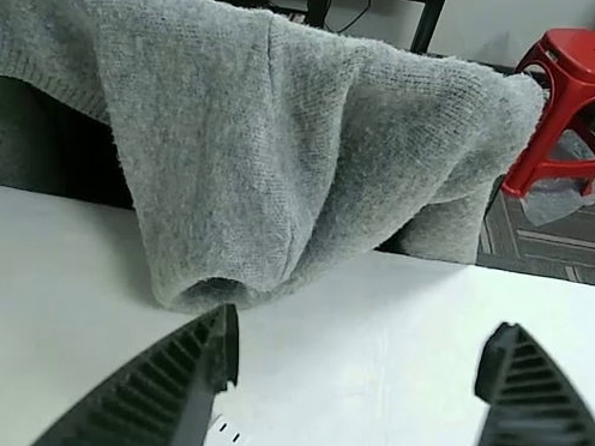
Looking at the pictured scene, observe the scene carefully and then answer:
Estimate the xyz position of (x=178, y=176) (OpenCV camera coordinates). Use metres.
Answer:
(-0.078, -0.030, 0.352)

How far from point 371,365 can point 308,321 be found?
59 millimetres

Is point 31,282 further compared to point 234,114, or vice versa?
point 31,282

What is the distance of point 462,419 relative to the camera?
0.41m

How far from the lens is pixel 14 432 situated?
1.148ft

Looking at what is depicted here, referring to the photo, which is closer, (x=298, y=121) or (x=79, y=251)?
(x=298, y=121)

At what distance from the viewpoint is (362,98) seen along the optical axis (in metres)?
0.32

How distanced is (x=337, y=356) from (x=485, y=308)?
14.1cm

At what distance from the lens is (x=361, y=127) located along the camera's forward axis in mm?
332

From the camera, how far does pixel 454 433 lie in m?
0.40

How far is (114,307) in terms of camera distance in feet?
1.39

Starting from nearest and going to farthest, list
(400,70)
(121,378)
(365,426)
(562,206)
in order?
(121,378) → (400,70) → (365,426) → (562,206)

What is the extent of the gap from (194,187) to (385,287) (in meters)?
0.21

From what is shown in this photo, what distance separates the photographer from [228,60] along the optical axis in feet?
1.01

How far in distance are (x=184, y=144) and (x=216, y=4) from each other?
0.08m

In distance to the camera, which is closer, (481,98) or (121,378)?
(121,378)

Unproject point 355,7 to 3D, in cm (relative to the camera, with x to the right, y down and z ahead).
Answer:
(17.5, -65.5, 169.8)

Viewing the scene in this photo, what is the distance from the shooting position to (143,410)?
9.3 centimetres

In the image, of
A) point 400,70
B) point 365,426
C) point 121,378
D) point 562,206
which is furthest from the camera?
point 562,206

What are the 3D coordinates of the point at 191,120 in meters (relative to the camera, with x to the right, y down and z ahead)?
(-0.065, -0.063, 0.331)

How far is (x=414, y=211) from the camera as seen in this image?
0.36 m

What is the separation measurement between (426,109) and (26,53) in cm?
26.3

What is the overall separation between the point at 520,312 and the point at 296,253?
0.772ft
